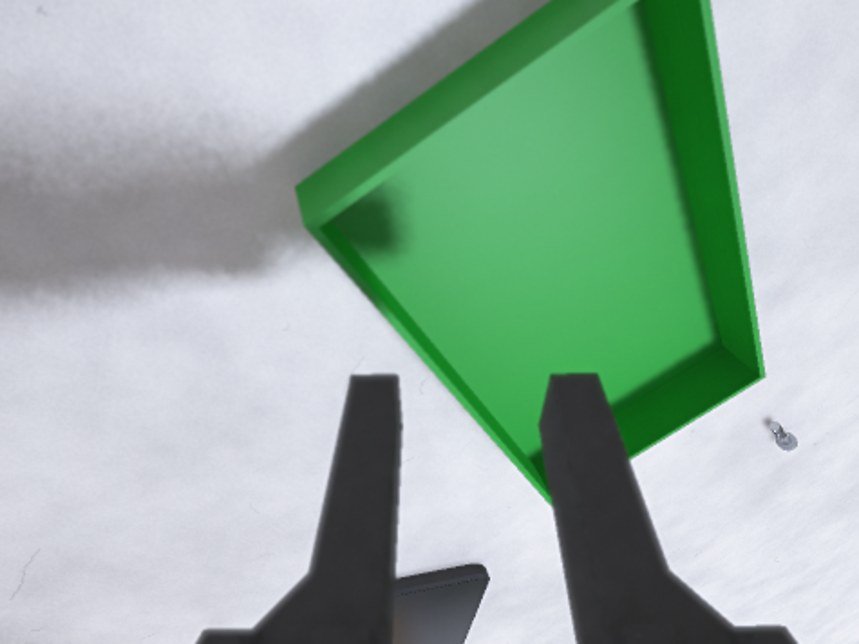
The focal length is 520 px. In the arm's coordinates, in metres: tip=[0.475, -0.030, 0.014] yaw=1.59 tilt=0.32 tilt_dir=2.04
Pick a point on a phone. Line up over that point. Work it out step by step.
Phone: at (434, 617)
Going straight down, the gripper lands at: (407, 273)
Gap right in the image ≈ 0.006 m
Gap up in the image ≈ -0.204 m
Image right, in the arm's axes = (cos(yaw), sin(yaw)) = (cos(1.59), sin(1.59)) = (-0.019, 1.000)
Image up, in the arm's axes = (-sin(yaw), cos(yaw)) = (-1.000, -0.019)
Move = gap right · image right + gap up · image up = 0.006 · (-0.019, 1.000) + (-0.204) · (-1.000, -0.019) = (0.204, 0.010) m
New position = tip + move = (0.475, -0.030) + (0.204, 0.010) = (0.679, -0.020) m
Distance to move = √(0.204² + 0.010²) = 0.204 m
Already lined up (within 0.02 m)? 0.204 ≥ 0.02, so no
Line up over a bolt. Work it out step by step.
Bolt: at (783, 438)
Going straight down, the gripper lands at: (407, 273)
Gap right in the image ≈ 0.196 m
Gap up in the image ≈ -0.132 m
Image right, in the arm's axes = (cos(yaw), sin(yaw)) = (cos(1.59), sin(1.59)) = (-0.019, 1.000)
Image up, in the arm's axes = (-sin(yaw), cos(yaw)) = (-1.000, -0.019)
Move = gap right · image right + gap up · image up = 0.196 · (-0.019, 1.000) + (-0.132) · (-1.000, -0.019) = (0.128, 0.199) m
New position = tip + move = (0.475, -0.030) + (0.128, 0.199) = (0.603, 0.169) m
Distance to move = √(0.128² + 0.199²) = 0.237 m
Already lined up (within 0.02 m)? 0.237 ≥ 0.02, so no
